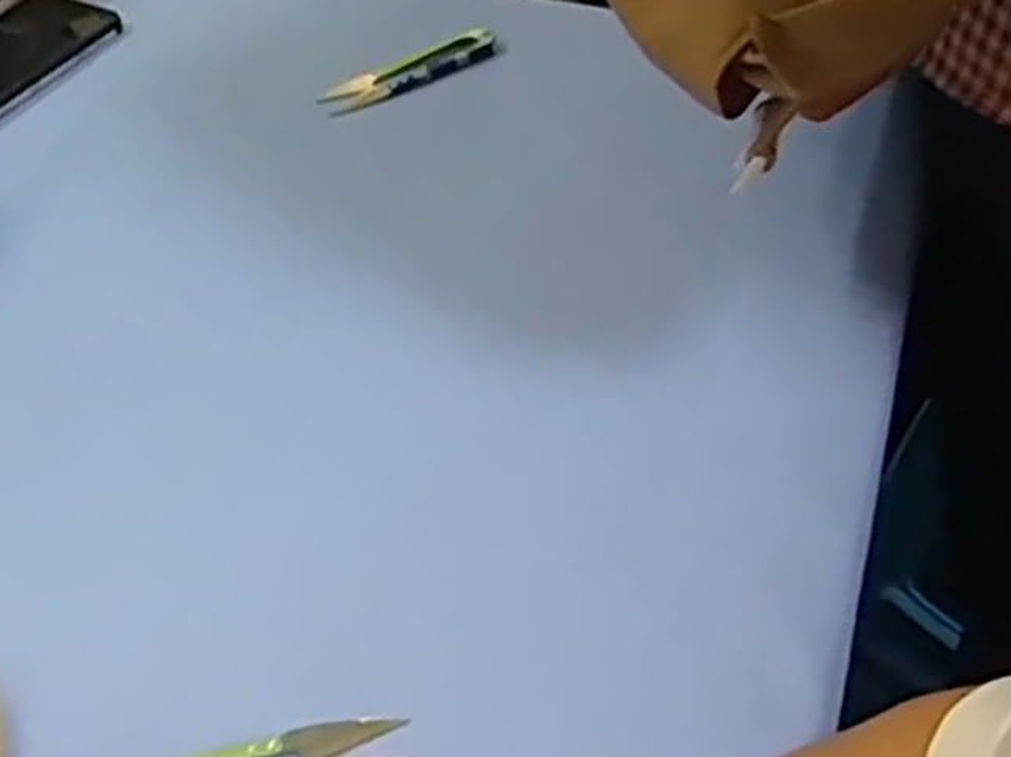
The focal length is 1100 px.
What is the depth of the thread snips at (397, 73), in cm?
68.5
